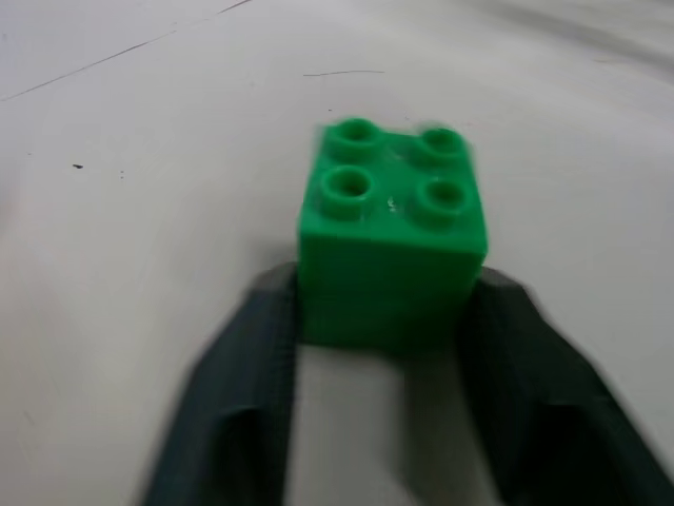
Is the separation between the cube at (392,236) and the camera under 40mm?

No.

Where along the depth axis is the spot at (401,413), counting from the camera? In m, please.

0.087m.

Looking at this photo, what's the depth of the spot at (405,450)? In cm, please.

8.3cm.

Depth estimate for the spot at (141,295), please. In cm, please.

11.0cm.

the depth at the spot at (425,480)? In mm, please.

80mm.

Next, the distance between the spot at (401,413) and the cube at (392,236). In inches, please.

1.6in.

